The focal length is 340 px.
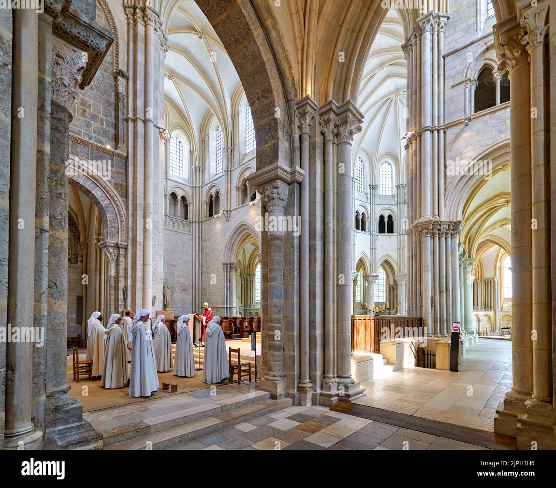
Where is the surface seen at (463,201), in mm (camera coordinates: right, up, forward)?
(7261, 1654, 13117)

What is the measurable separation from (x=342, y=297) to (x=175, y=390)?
3.64 meters

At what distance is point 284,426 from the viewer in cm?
510

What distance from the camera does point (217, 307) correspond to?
77.2ft

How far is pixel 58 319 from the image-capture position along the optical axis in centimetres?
301

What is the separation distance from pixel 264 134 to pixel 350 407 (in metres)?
5.41

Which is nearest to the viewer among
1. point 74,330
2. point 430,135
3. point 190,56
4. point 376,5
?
point 376,5

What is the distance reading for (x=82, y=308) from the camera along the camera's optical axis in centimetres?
1658

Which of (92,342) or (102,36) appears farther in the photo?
(92,342)

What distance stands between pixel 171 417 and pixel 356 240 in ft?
78.2

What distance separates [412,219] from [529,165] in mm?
9810

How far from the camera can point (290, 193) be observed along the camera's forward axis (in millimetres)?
6719

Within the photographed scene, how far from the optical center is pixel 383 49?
20.0 metres

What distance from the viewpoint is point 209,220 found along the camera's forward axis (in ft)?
82.8

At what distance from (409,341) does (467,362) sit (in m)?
2.55

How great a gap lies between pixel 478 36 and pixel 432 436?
14627 mm

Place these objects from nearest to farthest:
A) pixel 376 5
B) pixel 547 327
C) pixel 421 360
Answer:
pixel 547 327 < pixel 376 5 < pixel 421 360

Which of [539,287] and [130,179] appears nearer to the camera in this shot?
[539,287]

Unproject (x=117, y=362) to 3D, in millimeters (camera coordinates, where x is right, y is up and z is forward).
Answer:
(-3237, -2394, 6785)

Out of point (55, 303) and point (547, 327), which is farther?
point (547, 327)

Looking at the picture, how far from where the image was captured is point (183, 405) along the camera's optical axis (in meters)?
5.43

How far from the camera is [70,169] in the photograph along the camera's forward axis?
10.5 m

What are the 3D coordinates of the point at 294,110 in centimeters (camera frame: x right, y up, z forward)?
(33, 272, 687)
